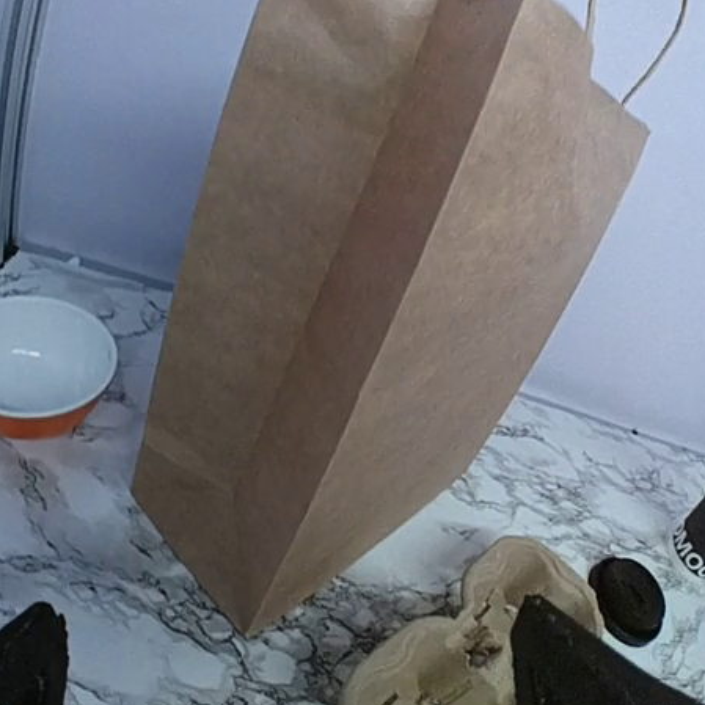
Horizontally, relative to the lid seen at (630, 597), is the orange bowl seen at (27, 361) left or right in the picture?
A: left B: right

A

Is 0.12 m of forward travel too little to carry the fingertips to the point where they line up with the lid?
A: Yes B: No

A

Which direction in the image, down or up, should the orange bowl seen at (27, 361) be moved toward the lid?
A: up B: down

B

